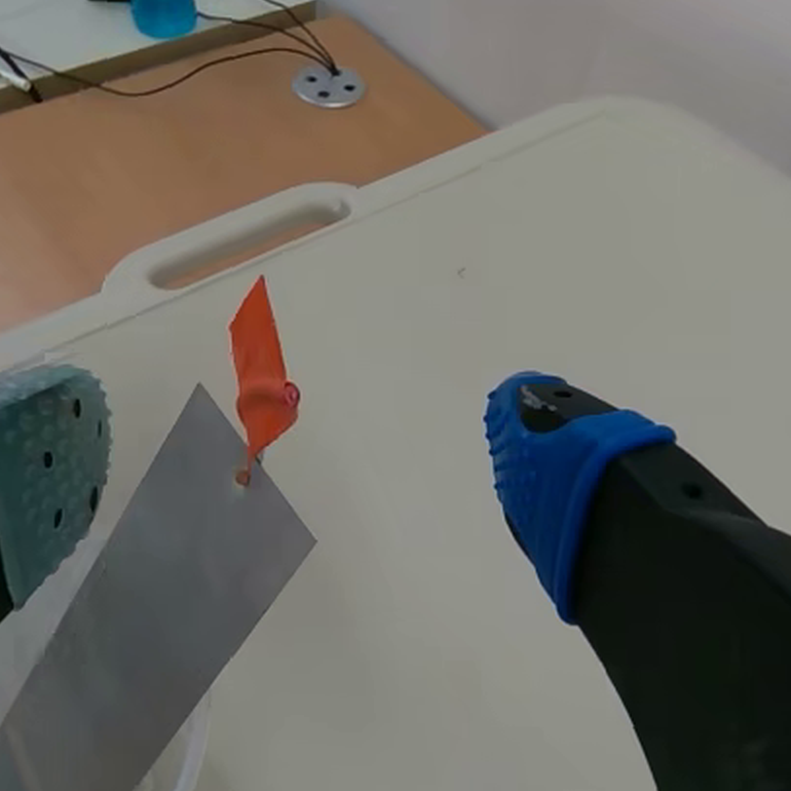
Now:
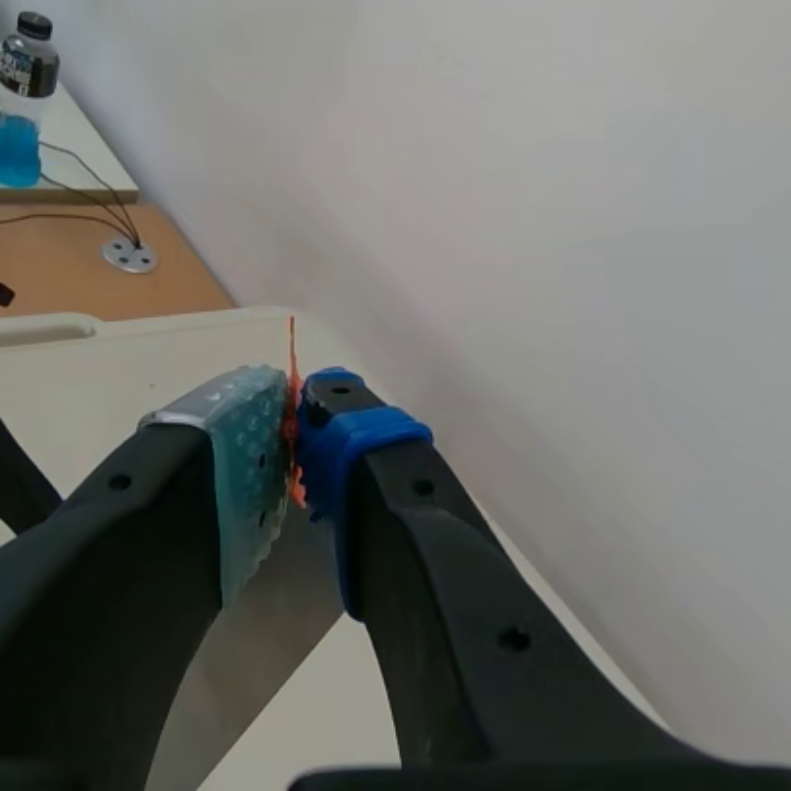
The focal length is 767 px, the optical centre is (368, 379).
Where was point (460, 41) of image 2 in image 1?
out of view
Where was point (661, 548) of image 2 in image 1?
out of view
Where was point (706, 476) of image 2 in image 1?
out of view
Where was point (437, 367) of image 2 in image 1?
out of view
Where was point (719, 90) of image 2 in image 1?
out of view
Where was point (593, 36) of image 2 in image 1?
out of view
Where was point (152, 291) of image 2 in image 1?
[370, 125]
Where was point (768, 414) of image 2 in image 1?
out of view
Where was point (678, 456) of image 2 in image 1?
out of view
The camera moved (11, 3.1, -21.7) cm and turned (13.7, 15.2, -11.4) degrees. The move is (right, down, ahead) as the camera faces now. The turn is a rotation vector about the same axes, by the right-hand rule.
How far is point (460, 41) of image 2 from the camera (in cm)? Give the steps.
Match in image 1: out of view, so can't triangulate
Estimated depth ≈ 72.3 cm
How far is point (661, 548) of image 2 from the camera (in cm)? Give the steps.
Match in image 1: out of view, so can't triangulate
Estimated depth ≈ 66.1 cm
